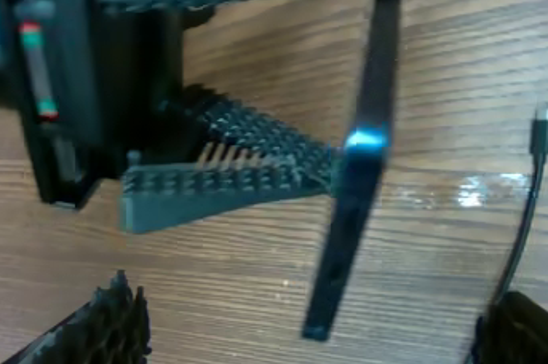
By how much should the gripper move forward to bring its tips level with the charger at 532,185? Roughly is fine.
About 19 centimetres.

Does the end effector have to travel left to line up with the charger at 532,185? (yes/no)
No.

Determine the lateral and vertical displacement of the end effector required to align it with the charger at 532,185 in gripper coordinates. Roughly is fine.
Right by 12 centimetres, then down by 9 centimetres.

